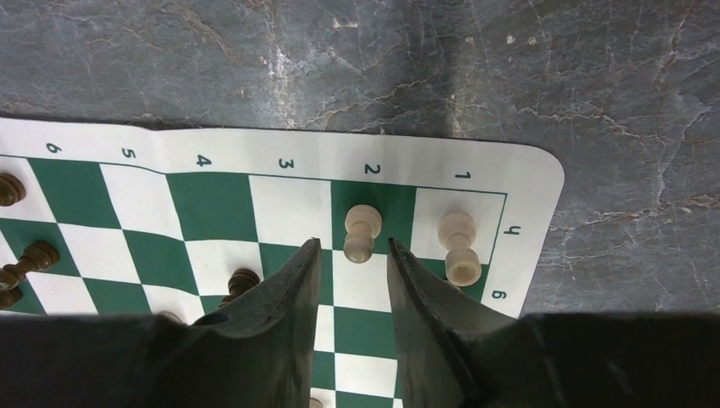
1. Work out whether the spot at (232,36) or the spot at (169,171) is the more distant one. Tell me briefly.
The more distant is the spot at (169,171).
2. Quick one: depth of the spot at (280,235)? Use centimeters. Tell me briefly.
It's about 17.6 cm away.
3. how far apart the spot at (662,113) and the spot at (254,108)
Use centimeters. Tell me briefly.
Looks like 15.3 cm.
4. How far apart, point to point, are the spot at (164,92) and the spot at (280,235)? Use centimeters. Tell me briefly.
It comes to 7.9 cm.
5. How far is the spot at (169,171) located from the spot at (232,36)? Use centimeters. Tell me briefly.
6.7 cm
